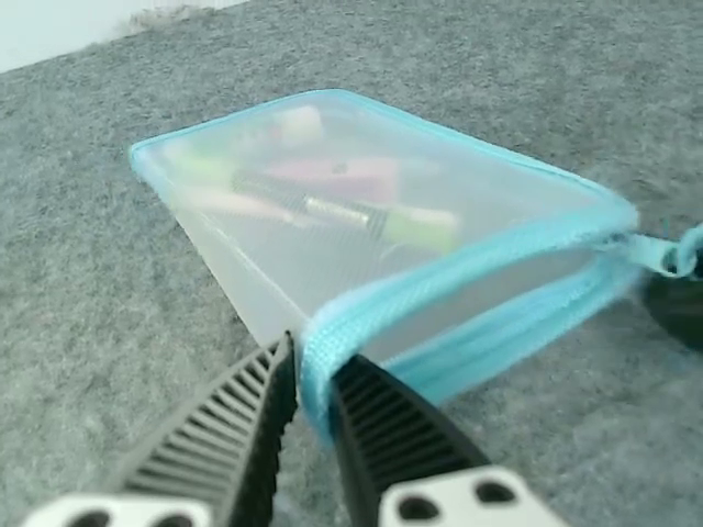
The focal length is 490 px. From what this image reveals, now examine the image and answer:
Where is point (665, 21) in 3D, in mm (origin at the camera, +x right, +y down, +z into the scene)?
(188, -146, 295)

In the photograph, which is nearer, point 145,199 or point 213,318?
point 213,318

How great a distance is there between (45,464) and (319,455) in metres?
0.106

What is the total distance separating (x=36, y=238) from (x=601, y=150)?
0.287 meters

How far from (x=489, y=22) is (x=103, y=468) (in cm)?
31.6

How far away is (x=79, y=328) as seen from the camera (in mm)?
221

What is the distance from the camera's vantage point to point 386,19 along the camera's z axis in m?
0.325

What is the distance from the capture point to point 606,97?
0.267m

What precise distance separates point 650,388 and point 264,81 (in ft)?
0.841

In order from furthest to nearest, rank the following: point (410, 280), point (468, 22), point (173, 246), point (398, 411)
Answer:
point (468, 22) > point (173, 246) > point (410, 280) > point (398, 411)

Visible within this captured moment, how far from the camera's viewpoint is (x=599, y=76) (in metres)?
0.276

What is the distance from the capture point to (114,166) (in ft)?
0.903

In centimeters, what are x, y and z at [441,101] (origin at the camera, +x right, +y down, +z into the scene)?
(5.1, -9.2, 27.9)

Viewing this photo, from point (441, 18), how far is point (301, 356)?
28.2cm

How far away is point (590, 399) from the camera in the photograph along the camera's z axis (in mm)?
185

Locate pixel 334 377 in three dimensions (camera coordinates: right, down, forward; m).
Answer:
(-0.004, 0.024, 0.108)

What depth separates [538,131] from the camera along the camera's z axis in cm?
26.0

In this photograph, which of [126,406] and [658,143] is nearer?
[126,406]

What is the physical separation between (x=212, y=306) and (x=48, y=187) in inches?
5.08

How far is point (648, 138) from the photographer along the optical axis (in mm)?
249

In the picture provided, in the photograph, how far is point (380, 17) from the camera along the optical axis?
1.072ft

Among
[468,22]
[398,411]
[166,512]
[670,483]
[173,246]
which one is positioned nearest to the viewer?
[166,512]
